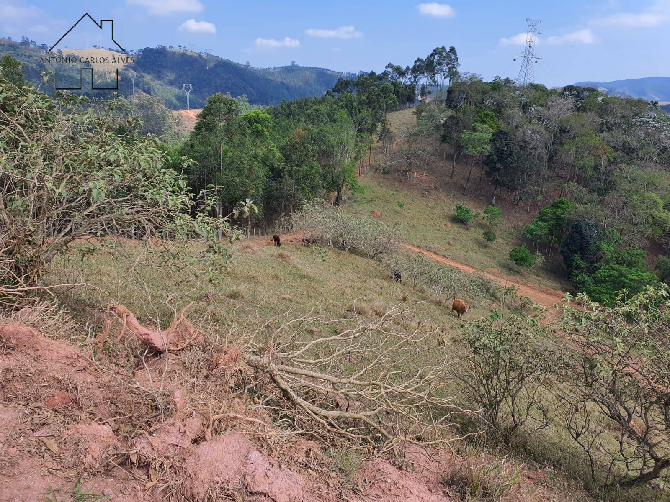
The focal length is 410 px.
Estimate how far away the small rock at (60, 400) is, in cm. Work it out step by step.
Endpoints: (45, 404), (71, 398)
Physical size ≈ 22.3 cm
Size in pixels = sqrt((71 - 45)^2 + (404 - 398)^2) = 27 px
Distance from the camera = focal length * physical size / size in pixels = 410 * 22.3 / 27 = 338.6 cm
